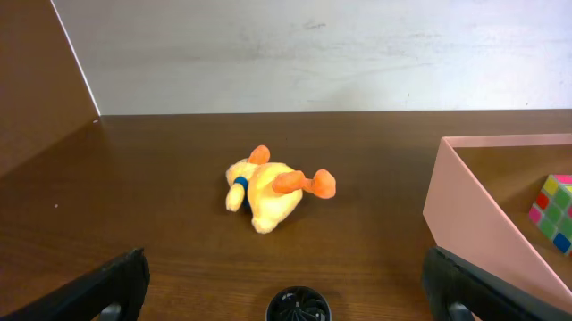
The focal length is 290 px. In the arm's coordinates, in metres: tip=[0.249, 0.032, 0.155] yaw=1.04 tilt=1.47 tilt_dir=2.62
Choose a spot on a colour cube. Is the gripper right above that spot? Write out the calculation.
Colour cube: at (550, 210)
Going straight down, the gripper lands: below the image
Gap right in the image ≈ 0.262 m
Gap up in the image ≈ 0.161 m
Image right, in the arm's axes = (cos(yaw), sin(yaw)) = (cos(1.04), sin(1.04)) = (0.506, 0.862)
Image up, in the arm's axes = (-sin(yaw), cos(yaw)) = (-0.862, 0.506)
Move = gap right × image right + gap up × image up = 0.262 × (0.506, 0.862) + 0.161 × (-0.862, 0.506) = (-0.006, 0.307) m
Goal = tip + move = (0.249, 0.032) + (-0.006, 0.307) = (0.243, 0.339) m
Distance to move = √((-0.006)² + 0.307²) = 0.307 m
Lined up (within 0.02 m)? 0.307 ≥ 0.02, so no
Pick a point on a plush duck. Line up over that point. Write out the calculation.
Plush duck: at (266, 184)
Going straight down, the gripper lands: below the image
Gap right in the image ≈ -0.029 m
Gap up in the image ≈ 0.194 m
Image right, in the arm's axes = (cos(yaw), sin(yaw)) = (cos(1.04), sin(1.04)) = (0.506, 0.862)
Image up, in the arm's axes = (-sin(yaw), cos(yaw)) = (-0.862, 0.506)
Move = gap right × image right + gap up × image up = -0.029 × (0.506, 0.862) + 0.194 × (-0.862, 0.506) = (-0.182, 0.073) m
Goal = tip + move = (0.249, 0.032) + (-0.182, 0.073) = (0.067, 0.105) m
Distance to move = √((-0.182)² + 0.073²) = 0.196 m
Lined up before moving (within 0.02 m)? 0.196 ≥ 0.02, so no
